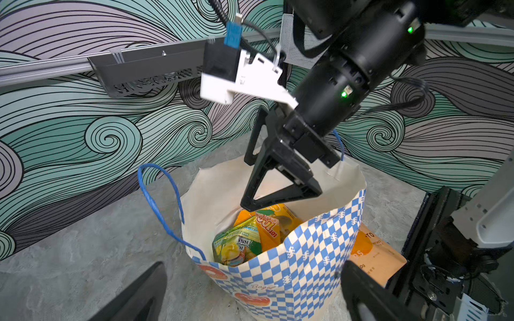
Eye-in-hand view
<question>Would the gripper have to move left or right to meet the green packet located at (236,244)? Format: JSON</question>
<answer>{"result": "left"}</answer>
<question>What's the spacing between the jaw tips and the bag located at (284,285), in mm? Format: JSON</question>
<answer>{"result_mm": 165}</answer>
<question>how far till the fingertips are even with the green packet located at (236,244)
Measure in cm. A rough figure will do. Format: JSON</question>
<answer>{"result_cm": 21}</answer>
